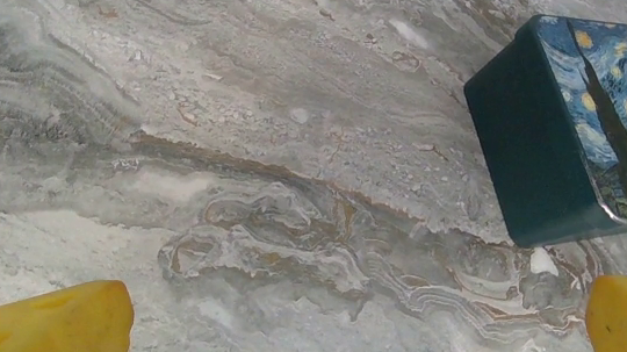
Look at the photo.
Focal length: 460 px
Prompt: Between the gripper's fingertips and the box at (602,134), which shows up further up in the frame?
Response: the box at (602,134)

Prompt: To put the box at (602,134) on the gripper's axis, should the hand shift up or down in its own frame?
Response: down

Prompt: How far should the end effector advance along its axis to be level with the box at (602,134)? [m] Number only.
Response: 0.155

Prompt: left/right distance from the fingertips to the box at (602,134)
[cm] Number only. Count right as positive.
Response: +13.4

